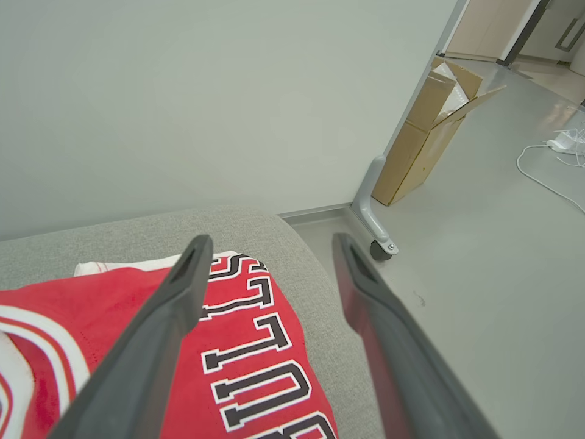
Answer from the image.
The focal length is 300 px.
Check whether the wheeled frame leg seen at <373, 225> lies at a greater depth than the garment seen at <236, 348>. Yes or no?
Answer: yes
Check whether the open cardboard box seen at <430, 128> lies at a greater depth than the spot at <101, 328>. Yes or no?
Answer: yes
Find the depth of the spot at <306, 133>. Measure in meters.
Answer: 0.656 meters
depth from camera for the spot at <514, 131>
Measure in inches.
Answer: 74.1 inches
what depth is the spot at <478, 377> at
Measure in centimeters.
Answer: 71.3 centimeters
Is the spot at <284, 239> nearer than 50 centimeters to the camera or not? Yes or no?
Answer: yes
